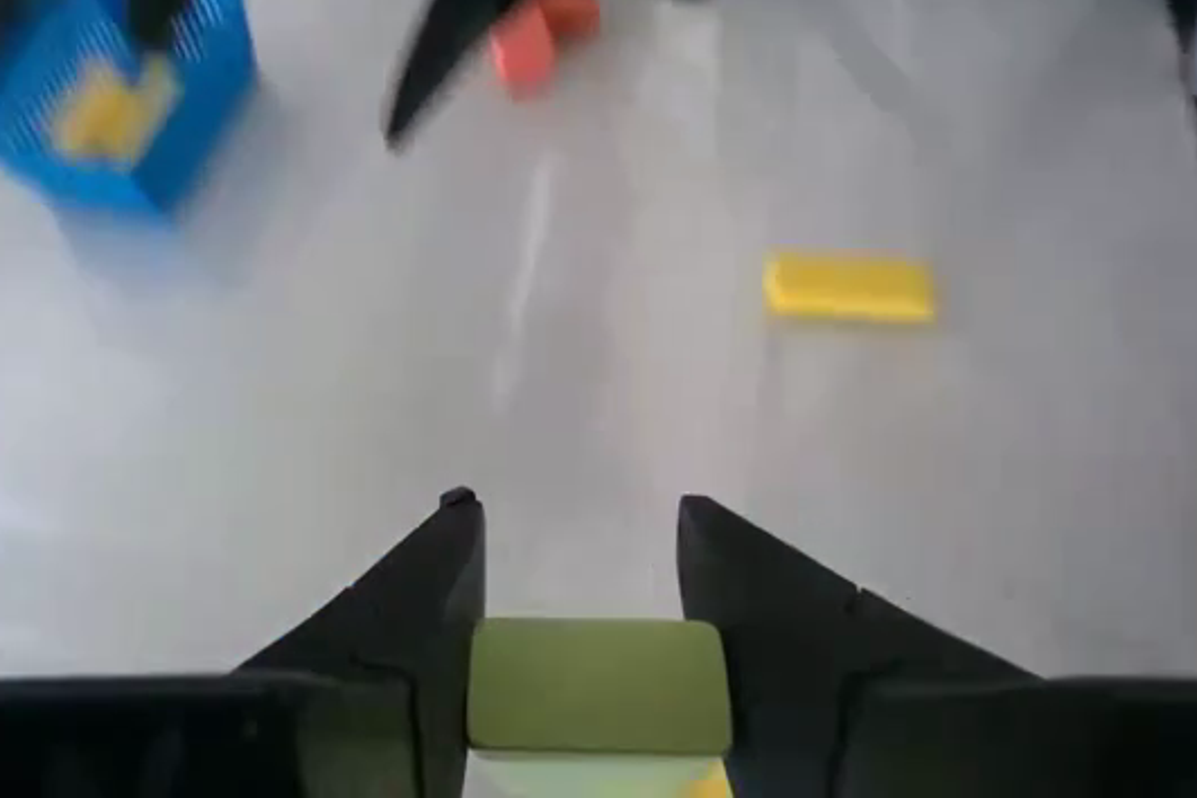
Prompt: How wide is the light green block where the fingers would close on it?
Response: 0.014 m

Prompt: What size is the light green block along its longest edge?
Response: 0.029 m

